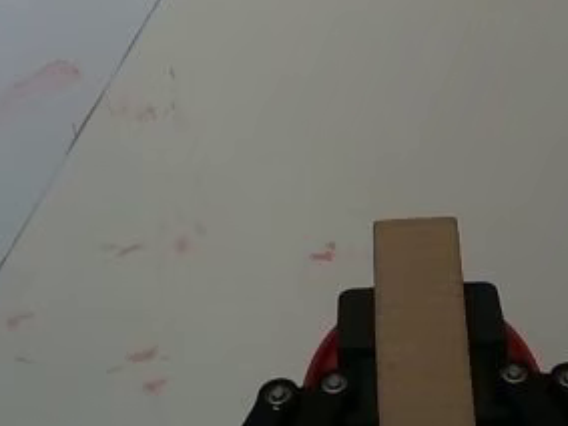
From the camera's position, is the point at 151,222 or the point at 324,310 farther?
the point at 151,222

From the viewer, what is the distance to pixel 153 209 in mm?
266

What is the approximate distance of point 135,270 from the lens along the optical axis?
25.7 centimetres

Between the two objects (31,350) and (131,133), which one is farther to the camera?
(131,133)

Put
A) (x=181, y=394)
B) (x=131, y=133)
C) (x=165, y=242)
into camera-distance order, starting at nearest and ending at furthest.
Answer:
(x=181, y=394) < (x=165, y=242) < (x=131, y=133)

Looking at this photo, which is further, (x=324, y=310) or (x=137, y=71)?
(x=137, y=71)

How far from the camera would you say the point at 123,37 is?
30.2cm

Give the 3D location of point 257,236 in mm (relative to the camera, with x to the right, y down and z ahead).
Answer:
(-8, 7, 257)

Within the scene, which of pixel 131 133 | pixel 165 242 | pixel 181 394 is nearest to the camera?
pixel 181 394

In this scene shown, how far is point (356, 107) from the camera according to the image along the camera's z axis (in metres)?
0.275

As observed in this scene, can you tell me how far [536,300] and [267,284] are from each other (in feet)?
0.267

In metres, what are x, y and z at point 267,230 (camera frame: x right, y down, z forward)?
(-0.005, 0.005, 0.258)

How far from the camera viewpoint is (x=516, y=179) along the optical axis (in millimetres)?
254

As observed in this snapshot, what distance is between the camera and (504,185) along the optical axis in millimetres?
254

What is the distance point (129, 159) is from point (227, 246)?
0.049 m

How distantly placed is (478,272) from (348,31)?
0.346 feet

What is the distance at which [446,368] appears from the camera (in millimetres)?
144

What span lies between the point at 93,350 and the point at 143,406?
0.024m

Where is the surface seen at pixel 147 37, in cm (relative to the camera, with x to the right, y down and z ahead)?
(-5.1, -6.6, 30.1)

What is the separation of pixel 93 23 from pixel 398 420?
21.8 centimetres

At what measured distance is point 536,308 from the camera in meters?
0.234

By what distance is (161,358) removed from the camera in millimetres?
242

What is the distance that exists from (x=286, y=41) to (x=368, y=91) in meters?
0.039
